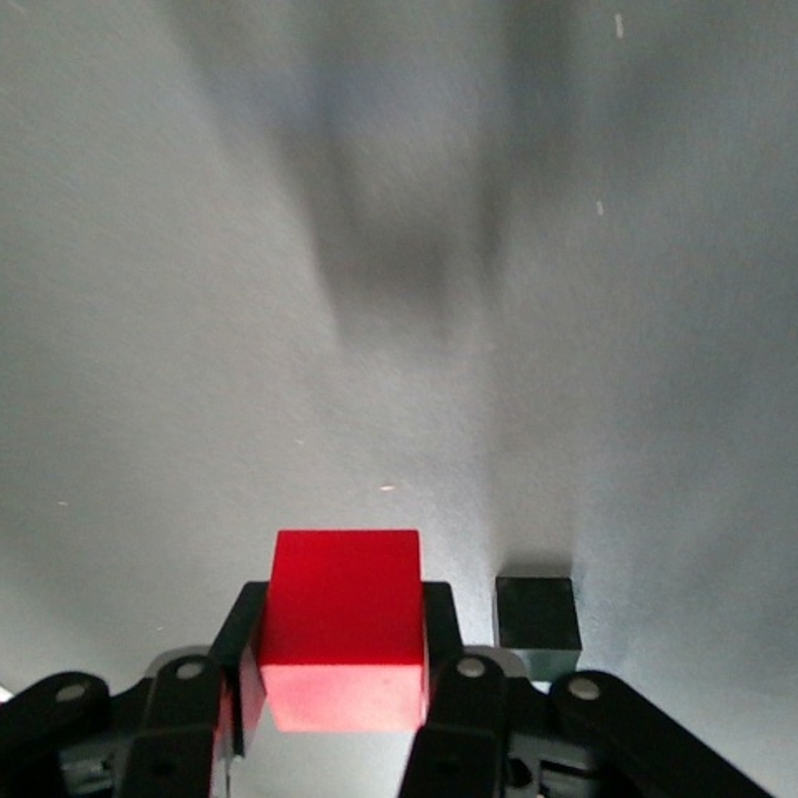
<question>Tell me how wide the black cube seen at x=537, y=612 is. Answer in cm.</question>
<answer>~3.6 centimeters</answer>
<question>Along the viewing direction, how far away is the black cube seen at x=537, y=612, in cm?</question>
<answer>~28.5 centimeters</answer>
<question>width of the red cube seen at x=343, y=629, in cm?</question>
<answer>~3.6 centimeters</answer>
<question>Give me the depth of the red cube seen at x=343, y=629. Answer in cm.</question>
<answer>~14.2 centimeters</answer>
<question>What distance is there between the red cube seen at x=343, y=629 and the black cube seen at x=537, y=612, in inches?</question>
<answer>~6.7 inches</answer>
